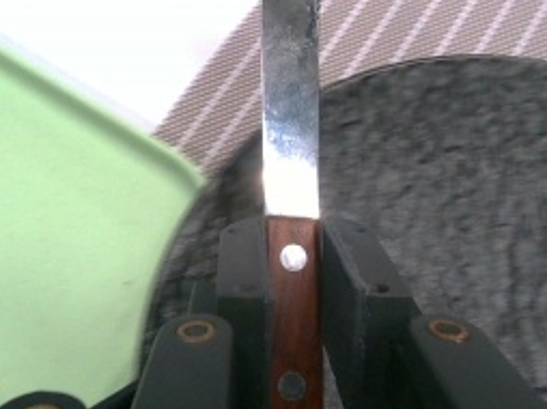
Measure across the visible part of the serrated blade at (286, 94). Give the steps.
Actual size ≈ 1.1 cm
Endpoints: (263, 94), (317, 94)
Apparent size = 317 − 263 = 54 px
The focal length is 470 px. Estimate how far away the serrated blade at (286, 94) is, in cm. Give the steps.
Distance from the camera = focal length × actual size / apparent size = 470 × 1.1 / 54 = 9.6 cm
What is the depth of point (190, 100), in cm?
18.7
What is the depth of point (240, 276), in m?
0.08
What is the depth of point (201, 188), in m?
0.17
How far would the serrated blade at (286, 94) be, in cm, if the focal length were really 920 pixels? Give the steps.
Distance from the camera = focal length × actual size / apparent size = 920 × 1.1 / 54 = 18.7 cm
